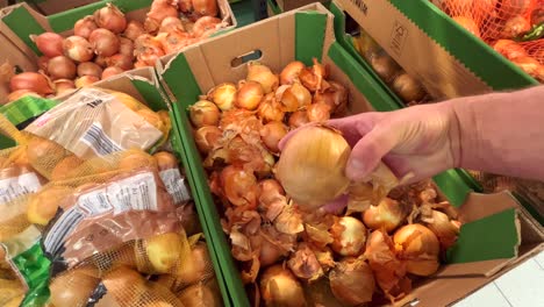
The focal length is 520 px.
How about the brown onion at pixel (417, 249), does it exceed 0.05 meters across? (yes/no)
yes
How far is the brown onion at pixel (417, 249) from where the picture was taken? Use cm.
68.2 centimeters, roughly.
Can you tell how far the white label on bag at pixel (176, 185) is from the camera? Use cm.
Estimated at 71.9 centimeters.
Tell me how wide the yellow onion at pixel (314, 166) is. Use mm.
I'd put it at 92 millimeters.
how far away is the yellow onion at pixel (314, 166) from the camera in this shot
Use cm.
54.7 centimeters from the camera.
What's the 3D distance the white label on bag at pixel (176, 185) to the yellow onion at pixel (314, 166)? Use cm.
Around 25.0 centimeters, point to point.
